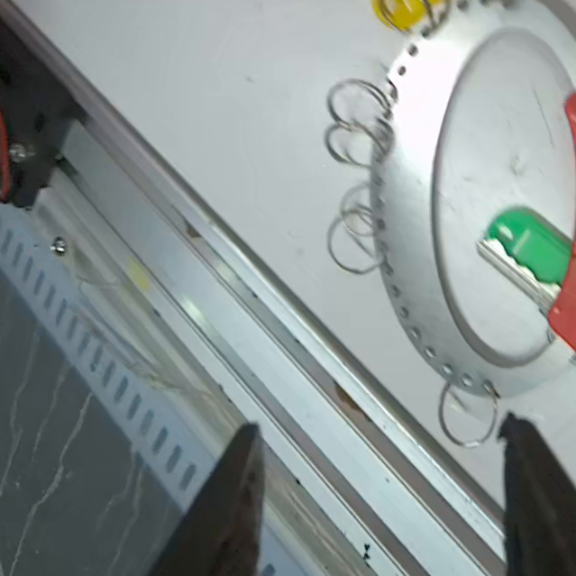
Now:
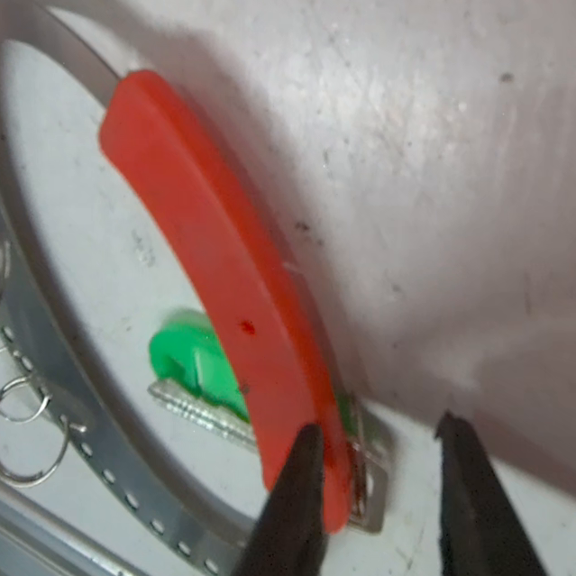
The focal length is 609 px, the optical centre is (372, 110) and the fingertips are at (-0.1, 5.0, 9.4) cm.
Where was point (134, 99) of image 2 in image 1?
out of view
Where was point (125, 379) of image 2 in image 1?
[447, 233]
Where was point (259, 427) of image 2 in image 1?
[565, 292]
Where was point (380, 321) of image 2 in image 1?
out of view
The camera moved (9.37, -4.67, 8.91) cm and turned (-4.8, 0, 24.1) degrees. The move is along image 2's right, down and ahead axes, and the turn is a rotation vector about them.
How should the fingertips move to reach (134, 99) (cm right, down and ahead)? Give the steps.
Match in image 1: out of view, so can't triangulate
Depth by eye ~ 9.4 cm
Right of the camera = (x - centre x) * depth / focal length = (134 - 372) * 9.4 / 609 = -3.7 cm
Down from the camera = (y - centre y) * depth / focal length = (99 - 110) * 9.4 / 609 = -0.2 cm
From the fingertips = (right, down, depth) - fingertips = (-3.7, -0.2, 9.4) - (-0.1, 5.0, 9.4) = (-3.6, -5.2, 0.0) cm
If I closed now, would that point be between the fingertips? no
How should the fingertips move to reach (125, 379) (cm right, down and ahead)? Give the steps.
Match in image 1: (447, 233)
Lens distortion: small
With the camera's turn undone = (447, 233) rotated by (4.8, 0, -24.1) degrees = (479, 141)
Disparity in x = 479 - 125 = 354 px
Pixels from centre = 479 - 372 = 107 px
Depth = (focal length * move right - pixels from centre * move ahead) / disparity = (609 * 9.37 - 107 * 8.91) / 354 = (5706.33 - 953.37) / 354 = 4752.96 / 354 = 13.4 cm
Right of the camera ~ -5.4 cm
Down from the camera ~ 5.6 cm
From the fingertips = (right, down, depth) - fingertips = (-5.4, 5.6, 13.4) - (-0.1, 5.0, 9.4) = (-5.3, 0.6, 4.0) cm
If I closed now, would that point be between the fingertips? no
